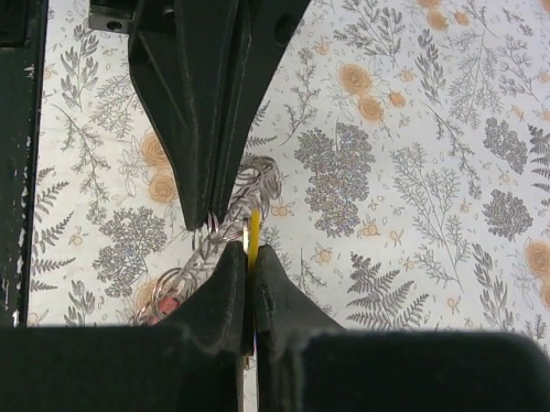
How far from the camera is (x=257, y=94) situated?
152 millimetres

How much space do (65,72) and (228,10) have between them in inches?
13.95

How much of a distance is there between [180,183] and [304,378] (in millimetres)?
148

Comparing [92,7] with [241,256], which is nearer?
[241,256]

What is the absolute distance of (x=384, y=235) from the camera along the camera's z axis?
45.1cm

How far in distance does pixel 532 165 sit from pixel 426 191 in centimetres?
15.4

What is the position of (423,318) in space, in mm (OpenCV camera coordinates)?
(147, 112, 434)

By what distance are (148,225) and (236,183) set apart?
0.10 metres

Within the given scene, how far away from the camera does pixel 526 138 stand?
1.761 feet

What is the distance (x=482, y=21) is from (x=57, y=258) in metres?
0.59

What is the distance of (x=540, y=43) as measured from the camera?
23.37 inches

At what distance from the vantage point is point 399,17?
548 mm

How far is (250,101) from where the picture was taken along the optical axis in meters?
0.15

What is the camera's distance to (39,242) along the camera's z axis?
0.37 metres

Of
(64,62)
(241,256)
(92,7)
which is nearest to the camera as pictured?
(241,256)

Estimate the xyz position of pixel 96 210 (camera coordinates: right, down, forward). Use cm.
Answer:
(-16.4, 0.5, 38.8)

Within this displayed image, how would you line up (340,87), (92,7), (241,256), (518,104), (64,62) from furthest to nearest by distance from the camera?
(518,104)
(340,87)
(64,62)
(92,7)
(241,256)

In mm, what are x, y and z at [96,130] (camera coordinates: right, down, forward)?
(-174, -73, 410)

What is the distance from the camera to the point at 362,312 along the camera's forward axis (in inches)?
16.55

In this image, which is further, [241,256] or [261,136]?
[261,136]

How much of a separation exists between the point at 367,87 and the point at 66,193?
34.4 cm

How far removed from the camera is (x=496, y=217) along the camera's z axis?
49.1cm
